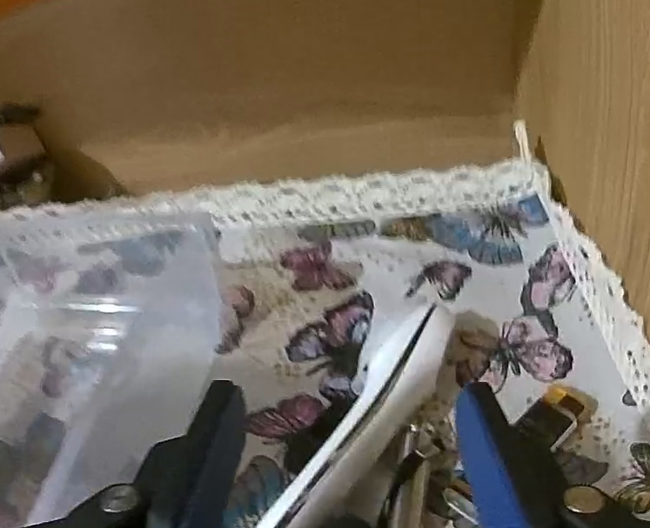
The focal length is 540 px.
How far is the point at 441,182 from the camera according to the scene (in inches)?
14.92

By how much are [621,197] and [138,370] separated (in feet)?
0.899

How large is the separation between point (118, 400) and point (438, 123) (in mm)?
330

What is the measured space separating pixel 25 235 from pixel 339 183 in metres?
0.262

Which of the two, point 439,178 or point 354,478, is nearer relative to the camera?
point 354,478

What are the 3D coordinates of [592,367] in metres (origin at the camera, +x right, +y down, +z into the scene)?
(0.135, 0.053, 0.246)

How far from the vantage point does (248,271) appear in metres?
0.354

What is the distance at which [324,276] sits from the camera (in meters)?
0.340

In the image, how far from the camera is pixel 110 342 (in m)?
0.313

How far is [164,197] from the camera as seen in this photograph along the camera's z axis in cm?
40.2

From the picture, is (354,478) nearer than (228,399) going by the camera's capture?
No

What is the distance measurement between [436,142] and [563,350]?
0.794 feet

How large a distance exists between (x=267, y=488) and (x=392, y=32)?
13.44 inches

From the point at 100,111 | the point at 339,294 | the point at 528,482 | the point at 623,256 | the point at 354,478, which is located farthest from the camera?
the point at 100,111

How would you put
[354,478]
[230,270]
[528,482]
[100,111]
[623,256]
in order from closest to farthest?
[528,482]
[354,478]
[623,256]
[230,270]
[100,111]

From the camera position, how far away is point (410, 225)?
36.9 cm

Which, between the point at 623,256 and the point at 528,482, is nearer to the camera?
the point at 528,482

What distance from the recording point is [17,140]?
421 mm

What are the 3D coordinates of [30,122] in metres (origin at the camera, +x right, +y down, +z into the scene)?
(-0.281, -0.134, 0.444)

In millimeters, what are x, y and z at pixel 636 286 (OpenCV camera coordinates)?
(147, 11, 224)

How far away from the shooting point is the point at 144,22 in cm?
39.8

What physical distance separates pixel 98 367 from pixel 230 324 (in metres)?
0.084

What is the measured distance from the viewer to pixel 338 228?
1.247 feet
